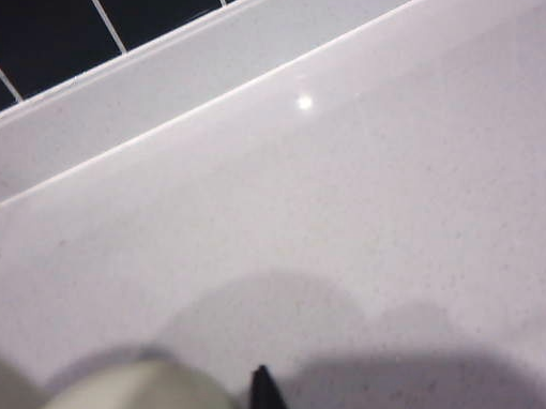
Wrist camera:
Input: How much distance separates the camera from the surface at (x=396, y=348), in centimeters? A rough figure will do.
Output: 17
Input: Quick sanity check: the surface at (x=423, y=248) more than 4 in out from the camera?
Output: Yes
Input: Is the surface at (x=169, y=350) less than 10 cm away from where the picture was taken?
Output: No
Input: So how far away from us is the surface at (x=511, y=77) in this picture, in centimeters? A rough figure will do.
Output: 26
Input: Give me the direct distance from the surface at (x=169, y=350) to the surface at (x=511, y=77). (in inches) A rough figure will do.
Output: 9
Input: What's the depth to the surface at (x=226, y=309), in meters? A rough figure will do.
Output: 0.21
